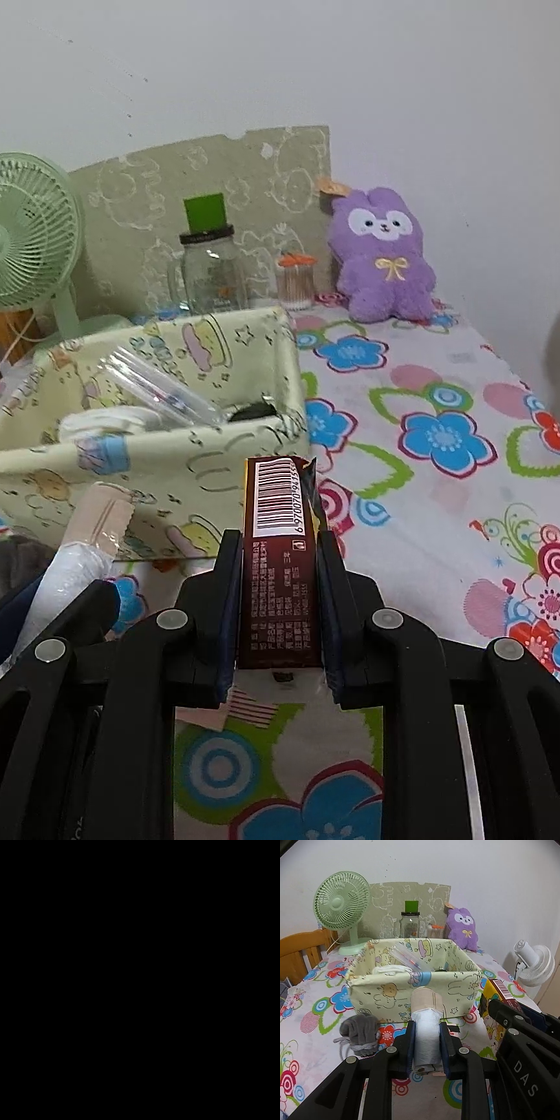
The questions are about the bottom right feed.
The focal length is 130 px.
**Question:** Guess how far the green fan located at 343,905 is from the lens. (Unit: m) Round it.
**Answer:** I'd estimate 0.31 m.

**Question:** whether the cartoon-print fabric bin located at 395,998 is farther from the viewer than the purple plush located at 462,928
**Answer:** no

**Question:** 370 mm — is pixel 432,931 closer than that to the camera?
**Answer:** no

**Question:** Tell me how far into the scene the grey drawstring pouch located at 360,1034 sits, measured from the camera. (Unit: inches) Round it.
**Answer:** It's 6 in away.

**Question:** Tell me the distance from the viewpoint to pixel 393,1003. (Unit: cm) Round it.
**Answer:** I'd estimate 18 cm.

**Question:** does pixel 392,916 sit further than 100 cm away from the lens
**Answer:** no

